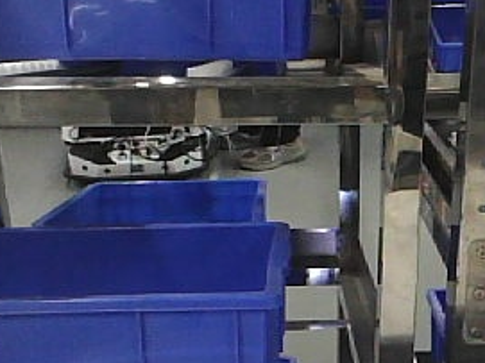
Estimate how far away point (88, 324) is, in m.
0.92
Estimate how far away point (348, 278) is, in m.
1.64
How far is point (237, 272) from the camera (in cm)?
124.0
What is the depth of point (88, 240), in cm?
122.6
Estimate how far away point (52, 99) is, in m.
0.82
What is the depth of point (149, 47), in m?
1.19
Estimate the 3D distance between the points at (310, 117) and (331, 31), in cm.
74.8
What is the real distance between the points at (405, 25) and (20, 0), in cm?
65.3
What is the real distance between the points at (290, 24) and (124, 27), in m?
0.23
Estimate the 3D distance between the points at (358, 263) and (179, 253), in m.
0.50
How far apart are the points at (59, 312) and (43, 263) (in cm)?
35.6
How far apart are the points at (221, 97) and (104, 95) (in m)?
0.11
